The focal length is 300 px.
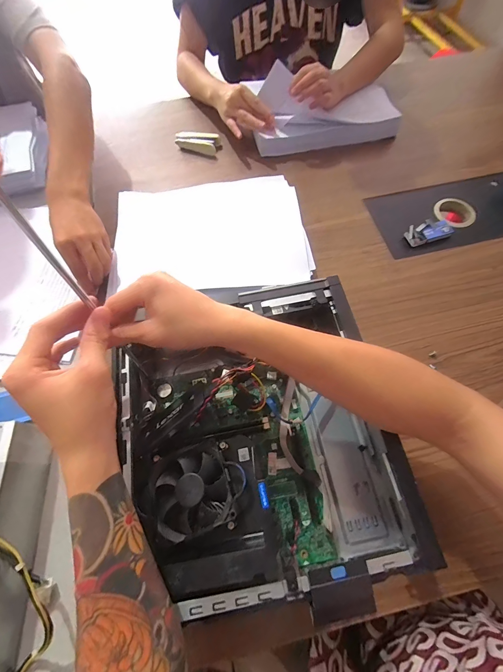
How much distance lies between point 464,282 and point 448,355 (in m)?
0.15

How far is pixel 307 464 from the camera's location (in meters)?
0.37

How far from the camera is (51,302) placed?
1.564 feet

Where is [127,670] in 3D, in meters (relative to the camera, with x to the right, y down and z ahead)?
(-0.082, 0.221, 0.198)

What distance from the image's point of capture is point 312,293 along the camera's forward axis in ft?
1.23

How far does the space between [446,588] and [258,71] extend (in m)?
1.10

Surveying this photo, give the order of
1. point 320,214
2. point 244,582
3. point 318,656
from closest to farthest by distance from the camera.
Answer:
1. point 244,582
2. point 318,656
3. point 320,214

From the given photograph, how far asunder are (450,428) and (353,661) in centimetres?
33.9

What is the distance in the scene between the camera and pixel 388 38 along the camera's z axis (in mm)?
720

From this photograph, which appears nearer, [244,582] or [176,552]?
[244,582]

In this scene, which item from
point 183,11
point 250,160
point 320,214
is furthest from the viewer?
point 183,11

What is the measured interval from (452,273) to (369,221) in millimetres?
166

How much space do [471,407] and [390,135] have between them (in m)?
0.66

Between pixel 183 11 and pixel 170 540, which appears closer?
pixel 170 540

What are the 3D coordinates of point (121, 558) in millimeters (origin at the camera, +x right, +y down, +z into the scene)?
(-96, 164, 221)

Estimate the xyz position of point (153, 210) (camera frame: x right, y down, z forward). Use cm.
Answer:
(-17.6, -22.5, 53.8)

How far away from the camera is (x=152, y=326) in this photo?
270 mm

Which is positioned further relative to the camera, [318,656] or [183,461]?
[318,656]

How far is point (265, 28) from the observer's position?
0.73m

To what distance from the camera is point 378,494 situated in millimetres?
361

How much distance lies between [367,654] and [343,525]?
0.555 feet

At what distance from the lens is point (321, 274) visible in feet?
1.61

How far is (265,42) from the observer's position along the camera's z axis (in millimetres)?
752
